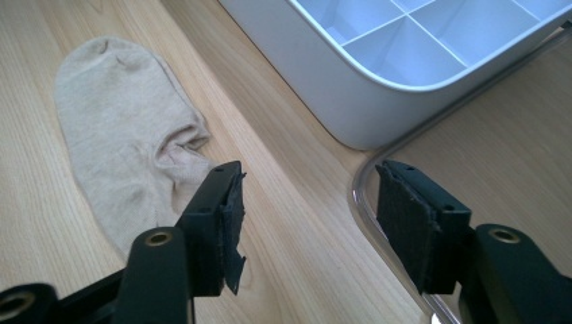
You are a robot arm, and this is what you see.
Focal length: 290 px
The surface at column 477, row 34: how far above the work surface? approximately 0.024 metres
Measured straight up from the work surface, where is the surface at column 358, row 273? approximately 0.000 metres
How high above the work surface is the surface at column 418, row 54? approximately 0.042 metres
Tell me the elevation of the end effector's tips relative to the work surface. approximately 0.084 metres
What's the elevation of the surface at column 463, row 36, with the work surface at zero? approximately 0.015 metres
